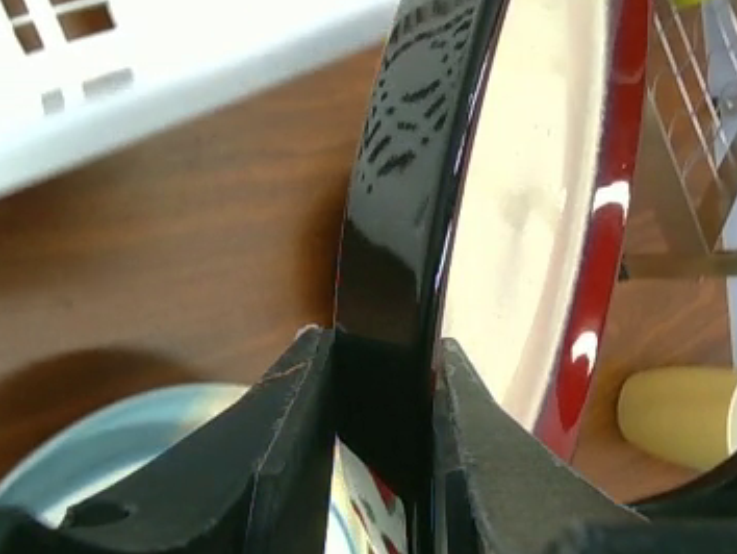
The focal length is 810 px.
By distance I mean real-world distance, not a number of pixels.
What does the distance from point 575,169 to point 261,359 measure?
238mm

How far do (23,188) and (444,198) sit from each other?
0.981ft

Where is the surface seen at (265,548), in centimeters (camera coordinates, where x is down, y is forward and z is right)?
(2.7, 8.6, -1.0)

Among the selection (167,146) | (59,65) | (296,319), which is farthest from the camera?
(296,319)

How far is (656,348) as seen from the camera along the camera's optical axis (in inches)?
27.56

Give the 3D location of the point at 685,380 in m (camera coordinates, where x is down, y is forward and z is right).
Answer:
(0.081, 0.628, 0.250)

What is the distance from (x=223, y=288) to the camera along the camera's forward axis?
0.43m

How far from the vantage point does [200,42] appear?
389mm

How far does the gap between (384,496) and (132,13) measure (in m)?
0.30

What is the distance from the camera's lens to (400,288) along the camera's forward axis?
0.12m

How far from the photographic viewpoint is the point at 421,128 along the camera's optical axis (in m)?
0.12

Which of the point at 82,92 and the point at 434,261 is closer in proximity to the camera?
the point at 434,261

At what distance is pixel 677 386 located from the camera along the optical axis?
0.63m

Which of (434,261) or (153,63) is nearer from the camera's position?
(434,261)

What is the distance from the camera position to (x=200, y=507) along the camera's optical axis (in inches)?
2.93

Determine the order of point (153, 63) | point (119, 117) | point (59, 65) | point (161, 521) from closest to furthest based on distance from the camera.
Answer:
point (161, 521) → point (119, 117) → point (59, 65) → point (153, 63)

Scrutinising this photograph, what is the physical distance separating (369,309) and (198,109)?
0.419 feet

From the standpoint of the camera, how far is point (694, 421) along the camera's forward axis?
608 millimetres

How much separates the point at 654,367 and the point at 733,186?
0.17 m

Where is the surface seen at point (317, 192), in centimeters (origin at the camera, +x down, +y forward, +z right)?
(-4.9, 46.6, -2.9)

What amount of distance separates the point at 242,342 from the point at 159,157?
106 millimetres

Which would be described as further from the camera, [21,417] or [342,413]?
[21,417]

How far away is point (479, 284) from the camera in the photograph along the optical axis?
0.670 ft
